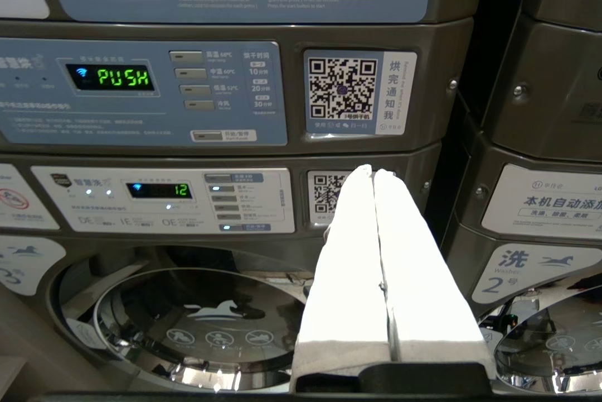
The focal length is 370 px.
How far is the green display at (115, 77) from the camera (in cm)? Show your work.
Physical size ≈ 7.0 cm
Edges: (70, 77), (150, 78)
Size in the image = √((150 − 70)² + (78 − 77)²) = 80 px
Depth = focal length × physical size / size in the image = 370 × 7.0 / 80 = 32.4 cm
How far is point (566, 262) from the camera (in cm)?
50.4
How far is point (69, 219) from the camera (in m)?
0.448
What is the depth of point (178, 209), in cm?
42.7
